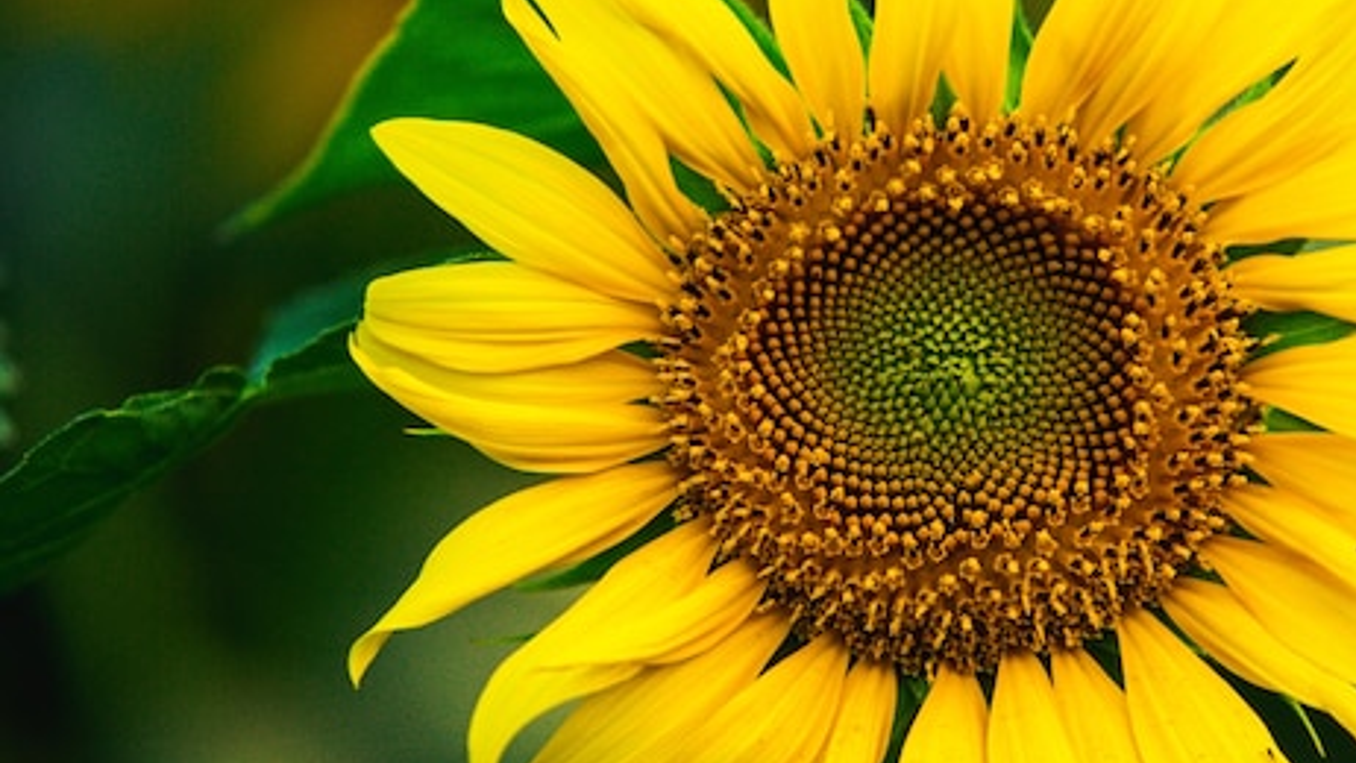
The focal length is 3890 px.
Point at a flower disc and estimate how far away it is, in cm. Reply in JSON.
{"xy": [958, 388], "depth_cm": 51.2}
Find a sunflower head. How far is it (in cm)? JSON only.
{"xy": [978, 403], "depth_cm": 51.3}
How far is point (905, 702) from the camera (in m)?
0.501
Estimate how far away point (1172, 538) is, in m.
0.508
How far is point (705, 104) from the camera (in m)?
0.493
